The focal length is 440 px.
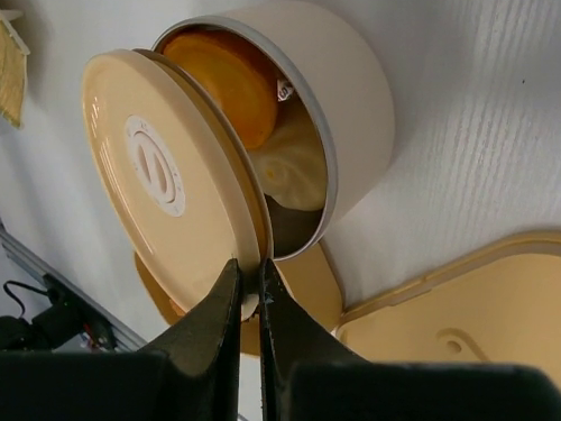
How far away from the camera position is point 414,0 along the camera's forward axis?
0.585 feet

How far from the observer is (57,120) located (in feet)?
1.465

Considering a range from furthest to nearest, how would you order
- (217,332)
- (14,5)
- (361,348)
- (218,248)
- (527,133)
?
(14,5) → (361,348) → (527,133) → (218,248) → (217,332)

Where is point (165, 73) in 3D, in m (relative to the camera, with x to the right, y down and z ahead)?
(-0.035, -0.041, 0.131)

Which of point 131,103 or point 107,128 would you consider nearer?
point 131,103

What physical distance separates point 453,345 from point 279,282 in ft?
0.548

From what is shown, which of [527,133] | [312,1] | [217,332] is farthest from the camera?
[312,1]

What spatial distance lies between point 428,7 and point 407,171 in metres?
0.075

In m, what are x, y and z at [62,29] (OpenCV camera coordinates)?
(-0.184, -0.153, 0.358)

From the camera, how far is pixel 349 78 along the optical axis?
0.177 m

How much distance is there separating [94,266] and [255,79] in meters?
0.490

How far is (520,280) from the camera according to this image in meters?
0.200

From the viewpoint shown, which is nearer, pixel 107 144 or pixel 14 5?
pixel 107 144

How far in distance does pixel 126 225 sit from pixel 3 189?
631mm

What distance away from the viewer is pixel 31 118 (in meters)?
0.490

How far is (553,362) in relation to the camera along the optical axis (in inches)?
8.29

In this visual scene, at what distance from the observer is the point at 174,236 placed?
0.180 m

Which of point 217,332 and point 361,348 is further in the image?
point 361,348

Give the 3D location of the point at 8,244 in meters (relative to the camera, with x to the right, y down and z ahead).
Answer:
(-0.539, 0.067, 0.844)

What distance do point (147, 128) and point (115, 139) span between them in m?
0.037

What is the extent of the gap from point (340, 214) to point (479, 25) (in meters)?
0.091

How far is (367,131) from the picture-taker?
183mm

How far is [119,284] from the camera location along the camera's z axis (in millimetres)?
558
